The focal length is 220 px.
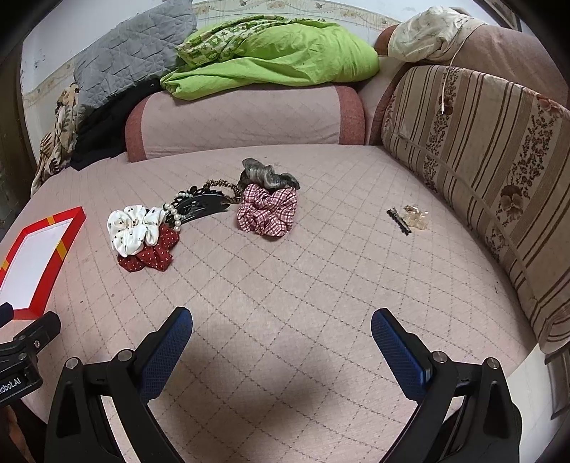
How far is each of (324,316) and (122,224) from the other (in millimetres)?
277

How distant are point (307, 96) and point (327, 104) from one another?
0.210 ft

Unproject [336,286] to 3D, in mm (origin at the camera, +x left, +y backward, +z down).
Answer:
(-59, -242, 63)

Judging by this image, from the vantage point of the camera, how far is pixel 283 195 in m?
0.30

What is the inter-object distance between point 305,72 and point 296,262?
1.888 feet

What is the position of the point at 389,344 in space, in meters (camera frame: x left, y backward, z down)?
(-0.048, -0.083, 0.051)

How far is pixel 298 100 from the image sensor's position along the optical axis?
0.58 meters

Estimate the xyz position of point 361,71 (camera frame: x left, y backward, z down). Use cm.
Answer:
(-25.8, -56.2, -54.2)

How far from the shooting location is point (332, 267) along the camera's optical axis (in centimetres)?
26.5

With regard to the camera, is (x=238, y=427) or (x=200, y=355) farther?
(x=200, y=355)

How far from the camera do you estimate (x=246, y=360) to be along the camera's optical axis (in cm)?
17.5

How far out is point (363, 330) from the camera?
0.20m

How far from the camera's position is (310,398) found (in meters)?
0.15

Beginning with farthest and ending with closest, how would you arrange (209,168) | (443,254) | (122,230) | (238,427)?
1. (209,168)
2. (443,254)
3. (122,230)
4. (238,427)

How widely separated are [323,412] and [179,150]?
2.325ft

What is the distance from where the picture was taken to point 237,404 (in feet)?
0.47

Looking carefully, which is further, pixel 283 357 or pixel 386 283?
pixel 386 283

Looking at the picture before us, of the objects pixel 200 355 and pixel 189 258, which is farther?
pixel 189 258

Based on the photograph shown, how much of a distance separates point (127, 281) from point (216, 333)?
0.15 metres

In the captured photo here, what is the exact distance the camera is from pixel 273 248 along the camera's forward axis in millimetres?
290

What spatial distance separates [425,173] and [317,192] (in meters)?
0.32

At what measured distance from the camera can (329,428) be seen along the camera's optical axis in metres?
0.13

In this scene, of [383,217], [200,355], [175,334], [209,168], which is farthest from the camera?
[209,168]
